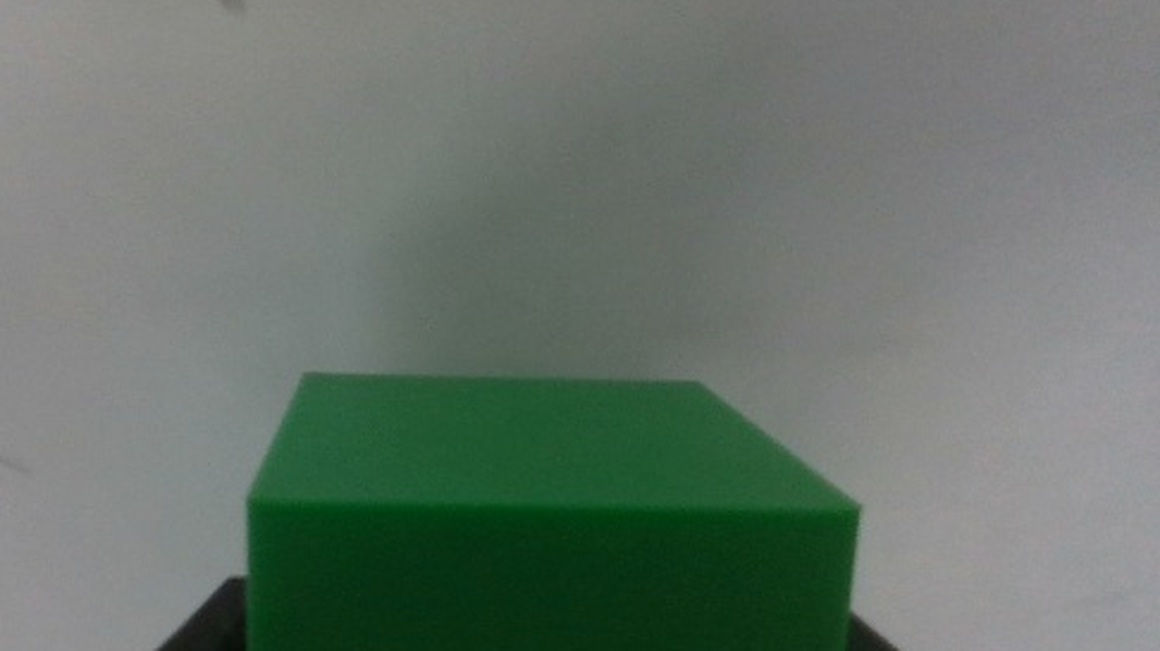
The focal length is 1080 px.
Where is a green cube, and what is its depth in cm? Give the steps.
Location: (554, 554)
Edges: (250, 589), (849, 600)
Span in the image = sqrt((849 - 250)**2 + (600 - 589)**2) = 599 px
True span ~ 5.7 cm
Distance from the camera = focal length * true span / span in the image = 1080 * 5.7 / 599 = 10.3 cm
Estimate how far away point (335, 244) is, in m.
0.149
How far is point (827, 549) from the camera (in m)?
0.100
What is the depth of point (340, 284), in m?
0.150
